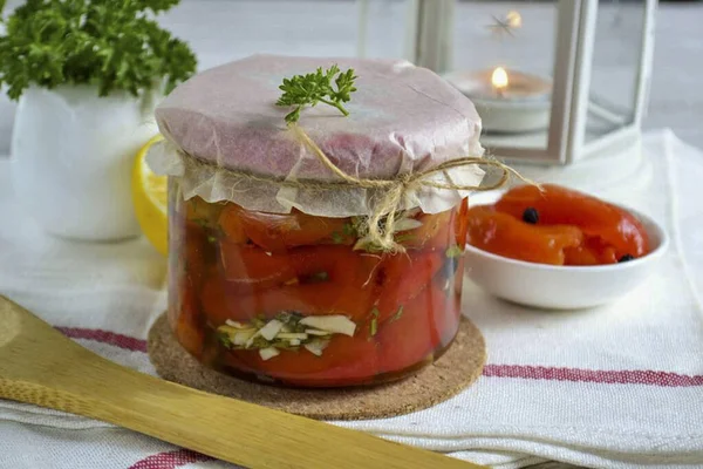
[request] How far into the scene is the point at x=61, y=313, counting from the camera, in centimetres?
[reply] Maybe 56.1 cm.
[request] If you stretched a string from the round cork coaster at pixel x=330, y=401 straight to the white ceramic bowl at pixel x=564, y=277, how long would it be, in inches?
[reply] About 3.9 in, straight-line.
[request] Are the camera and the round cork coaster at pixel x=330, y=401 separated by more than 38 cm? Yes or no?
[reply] Yes
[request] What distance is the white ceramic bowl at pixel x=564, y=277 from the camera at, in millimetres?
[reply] 551 mm, roughly.
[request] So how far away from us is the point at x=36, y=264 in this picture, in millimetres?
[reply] Approximately 602 mm.
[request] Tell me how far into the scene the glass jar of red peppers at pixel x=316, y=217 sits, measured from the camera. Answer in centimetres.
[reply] Estimated at 48.1 cm.
